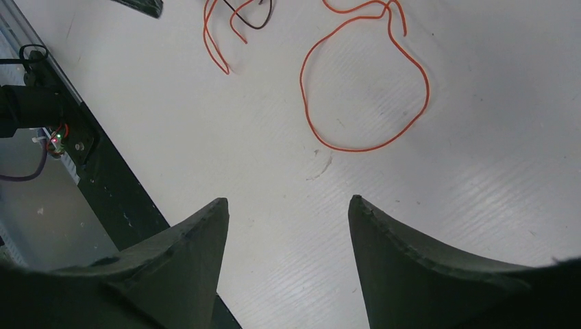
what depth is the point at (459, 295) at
5.2cm
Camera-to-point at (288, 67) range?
28.4cm
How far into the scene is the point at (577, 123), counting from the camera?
19.6cm
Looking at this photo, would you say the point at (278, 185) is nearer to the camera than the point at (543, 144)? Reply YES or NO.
NO
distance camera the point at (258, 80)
30.2cm
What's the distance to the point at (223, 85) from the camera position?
32.3cm
